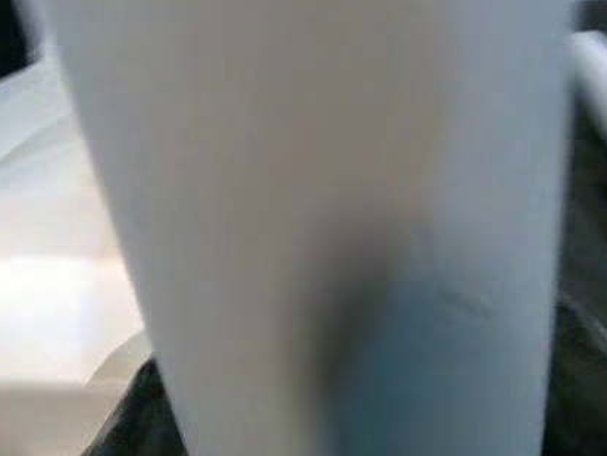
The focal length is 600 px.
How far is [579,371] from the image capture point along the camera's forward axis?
6.2cm

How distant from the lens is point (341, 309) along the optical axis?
5.4 cm

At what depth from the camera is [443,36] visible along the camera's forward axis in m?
0.05

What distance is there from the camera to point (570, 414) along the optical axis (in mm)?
59

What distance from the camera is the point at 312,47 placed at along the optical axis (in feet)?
0.16

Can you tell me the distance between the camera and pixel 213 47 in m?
0.05

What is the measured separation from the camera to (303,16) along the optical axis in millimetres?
47

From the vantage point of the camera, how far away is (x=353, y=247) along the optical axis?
0.05 metres
